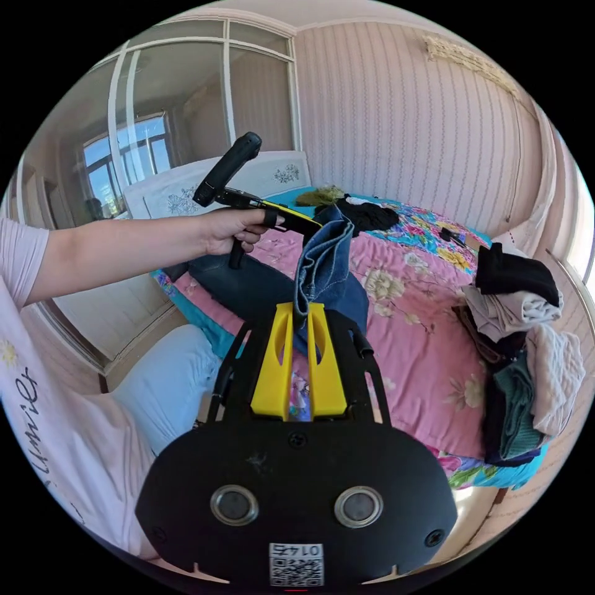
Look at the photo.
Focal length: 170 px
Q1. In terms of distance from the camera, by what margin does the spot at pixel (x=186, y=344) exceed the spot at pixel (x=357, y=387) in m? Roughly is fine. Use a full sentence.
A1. The depth of the spot at pixel (x=186, y=344) exceeds that of the spot at pixel (x=357, y=387) by 0.39m.

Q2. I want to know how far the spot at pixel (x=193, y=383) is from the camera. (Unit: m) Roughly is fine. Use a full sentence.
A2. From where the picture was taken, the spot at pixel (x=193, y=383) is about 0.40m away.

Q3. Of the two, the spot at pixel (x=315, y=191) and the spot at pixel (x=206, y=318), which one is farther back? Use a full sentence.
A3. As for the spot at pixel (x=315, y=191) and the spot at pixel (x=206, y=318), the farther away is the spot at pixel (x=315, y=191).

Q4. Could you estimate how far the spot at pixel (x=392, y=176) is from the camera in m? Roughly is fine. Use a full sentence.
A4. The range from the camera to the spot at pixel (x=392, y=176) is 1.42m.

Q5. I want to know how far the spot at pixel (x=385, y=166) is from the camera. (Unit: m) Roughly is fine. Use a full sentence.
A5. Along the camera's viewing axis, the spot at pixel (x=385, y=166) is 1.39m out.

